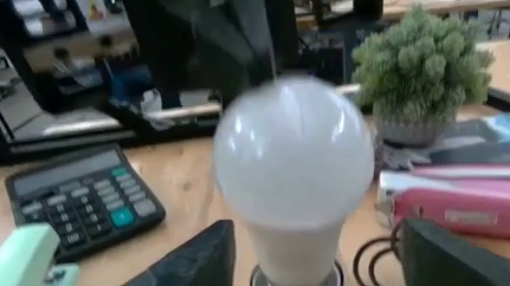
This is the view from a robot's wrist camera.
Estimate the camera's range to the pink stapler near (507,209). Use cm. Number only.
28.2
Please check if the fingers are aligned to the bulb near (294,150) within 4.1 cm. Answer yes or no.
Yes
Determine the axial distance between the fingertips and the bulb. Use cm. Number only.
1.5
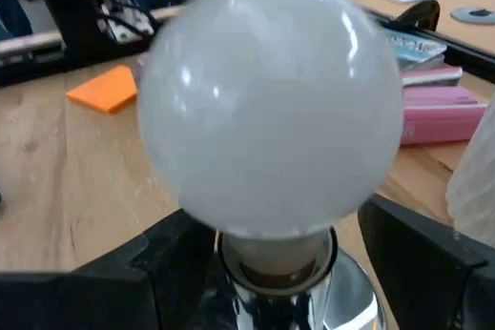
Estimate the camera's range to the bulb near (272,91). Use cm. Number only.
5.3
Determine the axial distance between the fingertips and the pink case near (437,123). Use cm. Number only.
13.6
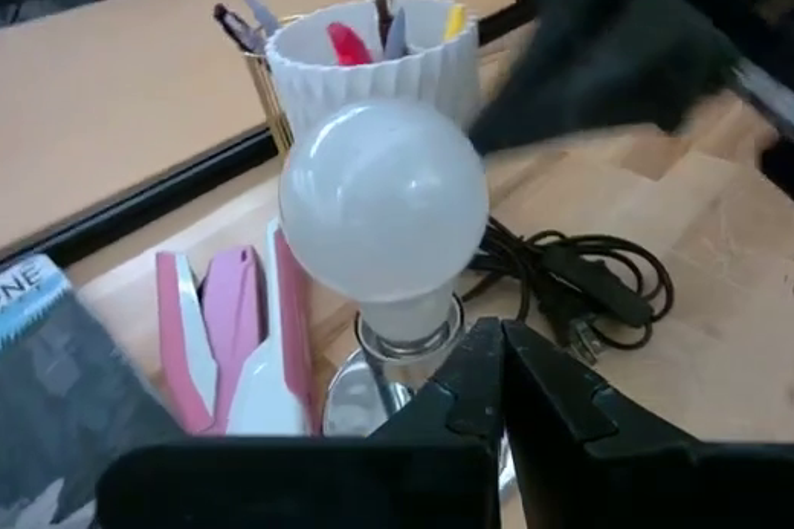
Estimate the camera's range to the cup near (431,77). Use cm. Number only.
24.5
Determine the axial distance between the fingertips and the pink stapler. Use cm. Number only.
12.4
